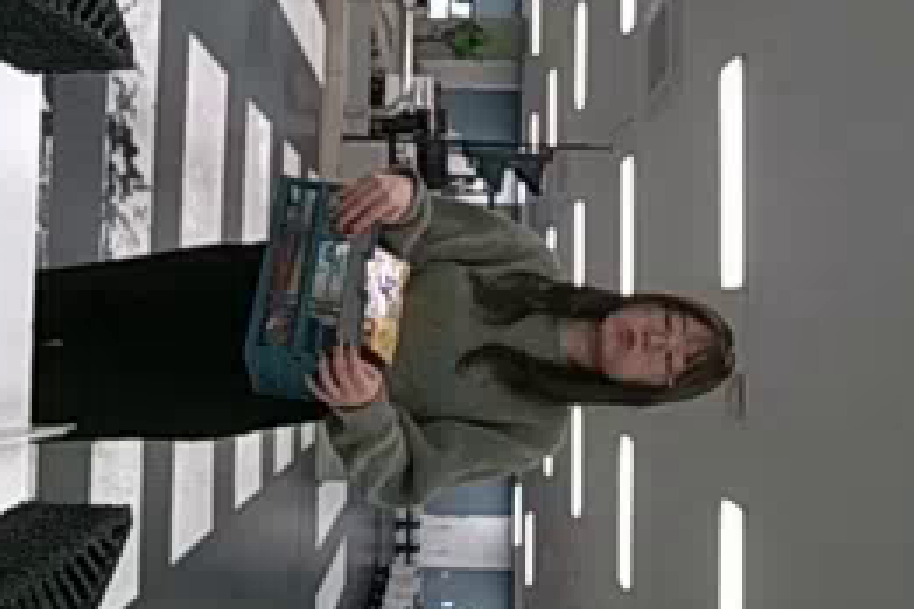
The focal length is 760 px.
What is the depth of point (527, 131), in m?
8.796
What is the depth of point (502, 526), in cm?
1115.6
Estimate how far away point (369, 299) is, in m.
1.165
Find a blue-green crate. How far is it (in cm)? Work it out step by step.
Pixel: (302, 229)
Edge pixels: (295, 395), (330, 185)
Size in pixels = √((330 - 295)² + (395 - 185)²) = 213 px
Real size ≈ 32.6 cm
Depth = focal length × real size / size in pixels = 760 × 32.6 / 213 = 116.3 cm
